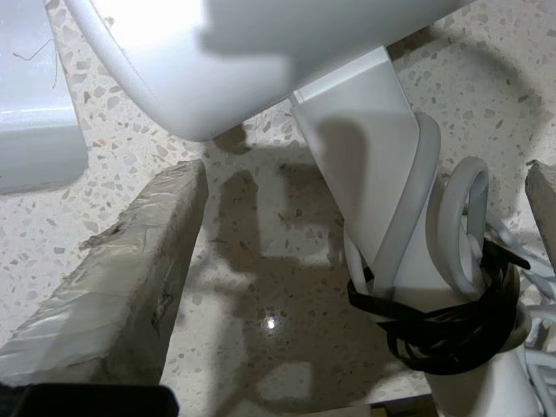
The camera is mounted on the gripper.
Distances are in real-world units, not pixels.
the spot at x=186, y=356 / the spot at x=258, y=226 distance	2.7 inches.
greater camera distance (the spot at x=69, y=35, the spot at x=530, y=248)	The spot at x=530, y=248.
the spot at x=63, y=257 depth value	7.3 inches.
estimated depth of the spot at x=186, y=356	7.9 inches.
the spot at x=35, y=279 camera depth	7.4 inches.
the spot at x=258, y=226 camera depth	7.3 inches.
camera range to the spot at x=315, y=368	8.1 inches.
